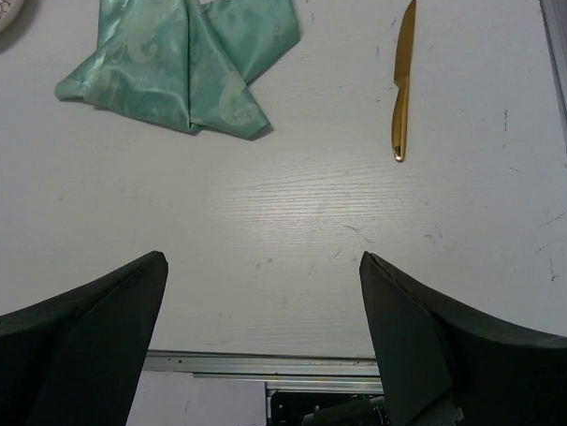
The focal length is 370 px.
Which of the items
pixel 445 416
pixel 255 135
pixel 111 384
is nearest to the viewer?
pixel 445 416

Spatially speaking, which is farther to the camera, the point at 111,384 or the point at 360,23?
the point at 360,23

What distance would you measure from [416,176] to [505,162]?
0.308 feet

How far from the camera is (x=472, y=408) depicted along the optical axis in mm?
67

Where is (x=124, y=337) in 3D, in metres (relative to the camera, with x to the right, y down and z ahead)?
(-0.048, 0.038, 0.109)

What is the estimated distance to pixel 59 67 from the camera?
57.8 cm

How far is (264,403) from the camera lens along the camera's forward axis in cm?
40.2

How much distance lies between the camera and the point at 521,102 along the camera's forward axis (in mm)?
412

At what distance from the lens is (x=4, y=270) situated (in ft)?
1.705

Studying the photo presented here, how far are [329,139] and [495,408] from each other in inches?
16.14

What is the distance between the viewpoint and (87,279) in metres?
0.485

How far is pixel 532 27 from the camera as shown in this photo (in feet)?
1.400

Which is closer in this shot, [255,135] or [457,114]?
[457,114]

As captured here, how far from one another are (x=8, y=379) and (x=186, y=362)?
0.407 m

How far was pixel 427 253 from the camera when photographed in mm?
400

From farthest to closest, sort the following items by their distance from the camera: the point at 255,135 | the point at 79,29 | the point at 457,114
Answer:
1. the point at 79,29
2. the point at 255,135
3. the point at 457,114

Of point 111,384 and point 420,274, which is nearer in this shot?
point 111,384

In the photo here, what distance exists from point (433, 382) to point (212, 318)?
0.386 metres

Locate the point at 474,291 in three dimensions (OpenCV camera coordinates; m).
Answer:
(0.200, 0.082, 0.382)

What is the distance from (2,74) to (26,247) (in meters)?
0.311

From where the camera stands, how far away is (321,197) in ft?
1.440

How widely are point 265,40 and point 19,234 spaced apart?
0.451 metres

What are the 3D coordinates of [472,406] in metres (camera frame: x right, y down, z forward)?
(0.035, 0.036, 0.067)
